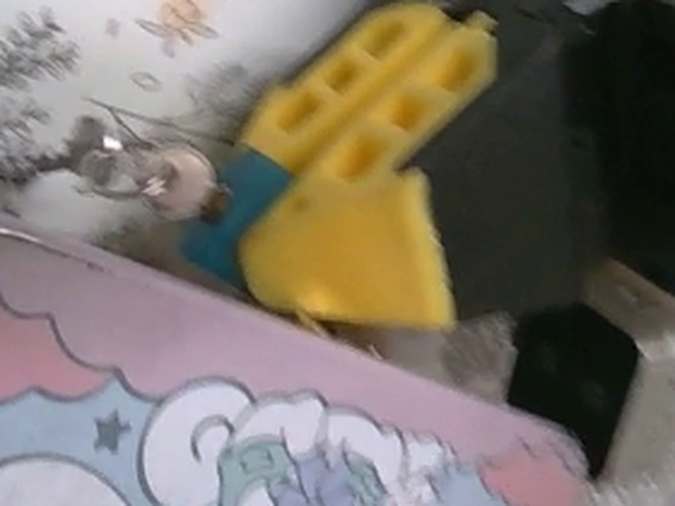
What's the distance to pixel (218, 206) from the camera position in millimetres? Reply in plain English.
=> I'd estimate 178 millimetres.
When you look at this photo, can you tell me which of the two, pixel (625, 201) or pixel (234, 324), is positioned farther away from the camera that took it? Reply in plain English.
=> Farther: pixel (625, 201)
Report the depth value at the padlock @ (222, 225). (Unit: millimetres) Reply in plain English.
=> That's 177 millimetres.
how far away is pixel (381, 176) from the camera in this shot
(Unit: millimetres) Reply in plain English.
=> The camera is 165 millimetres from pixel (381, 176).
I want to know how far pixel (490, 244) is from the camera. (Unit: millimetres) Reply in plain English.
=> That's 176 millimetres.
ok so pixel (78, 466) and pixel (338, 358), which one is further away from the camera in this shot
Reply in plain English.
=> Pixel (338, 358).
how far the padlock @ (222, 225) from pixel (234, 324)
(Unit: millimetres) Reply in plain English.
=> Somewhere around 35 millimetres.
